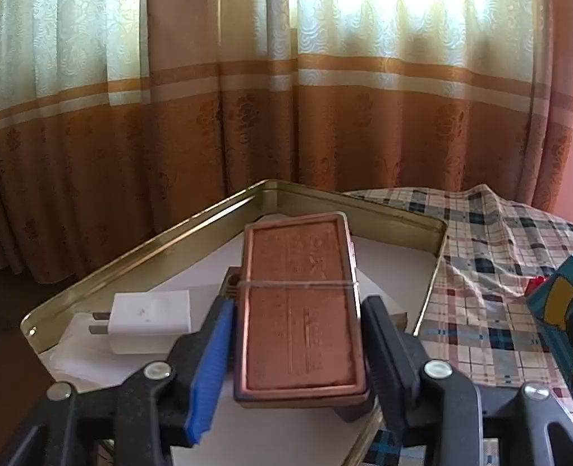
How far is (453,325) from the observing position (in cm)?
24.1

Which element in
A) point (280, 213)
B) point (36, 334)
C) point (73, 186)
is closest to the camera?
point (36, 334)

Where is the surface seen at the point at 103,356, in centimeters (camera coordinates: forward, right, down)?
(16.9, -10.6, 7.2)

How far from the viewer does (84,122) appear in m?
0.802

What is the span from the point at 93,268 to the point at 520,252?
1.142 m

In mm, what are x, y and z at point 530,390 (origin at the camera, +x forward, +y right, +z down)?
(62, 59, 40)

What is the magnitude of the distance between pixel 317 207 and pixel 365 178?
406 mm

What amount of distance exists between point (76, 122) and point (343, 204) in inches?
33.35

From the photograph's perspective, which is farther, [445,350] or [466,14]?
[466,14]

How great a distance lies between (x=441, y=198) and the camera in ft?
1.437

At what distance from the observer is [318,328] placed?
108 mm

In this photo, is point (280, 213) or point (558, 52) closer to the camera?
point (280, 213)

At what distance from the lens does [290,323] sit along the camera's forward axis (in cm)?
11.0

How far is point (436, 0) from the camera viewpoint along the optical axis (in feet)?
1.729

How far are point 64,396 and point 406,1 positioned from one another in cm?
76.5

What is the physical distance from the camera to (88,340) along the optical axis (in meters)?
0.175

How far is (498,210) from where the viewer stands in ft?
1.248

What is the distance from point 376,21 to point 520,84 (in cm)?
32.9

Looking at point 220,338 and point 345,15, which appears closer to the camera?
point 220,338

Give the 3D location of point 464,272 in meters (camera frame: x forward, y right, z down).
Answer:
(0.302, 0.174, 0.040)

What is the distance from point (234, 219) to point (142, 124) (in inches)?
22.96

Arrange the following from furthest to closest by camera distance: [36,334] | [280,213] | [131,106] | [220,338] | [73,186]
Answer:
[73,186], [131,106], [280,213], [36,334], [220,338]

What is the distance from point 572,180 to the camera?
68.2 cm
